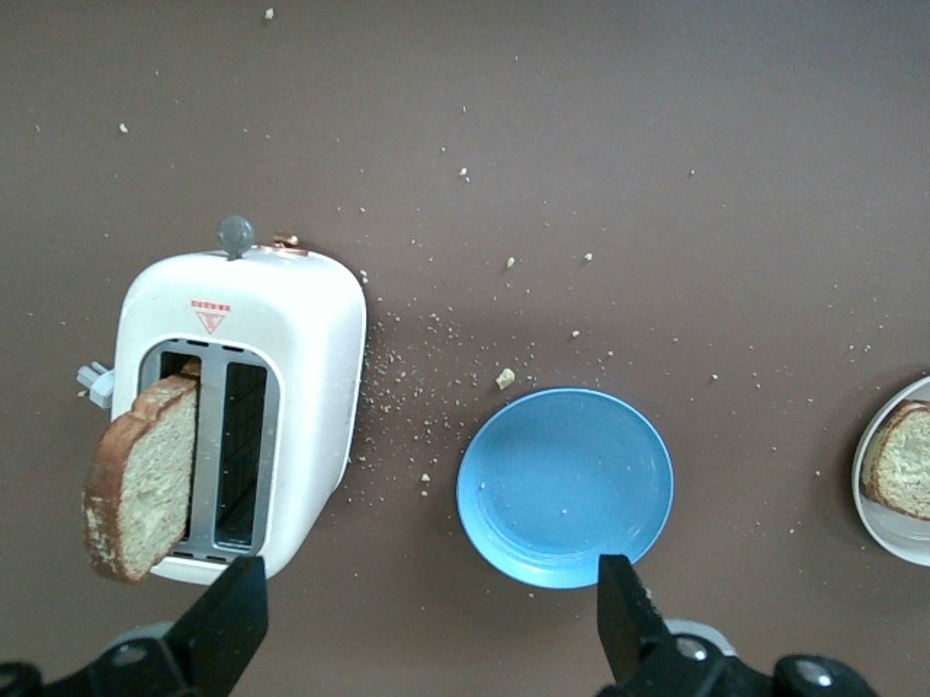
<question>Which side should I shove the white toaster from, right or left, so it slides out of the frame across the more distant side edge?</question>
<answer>left</answer>
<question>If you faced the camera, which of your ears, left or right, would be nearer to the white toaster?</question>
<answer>right</answer>
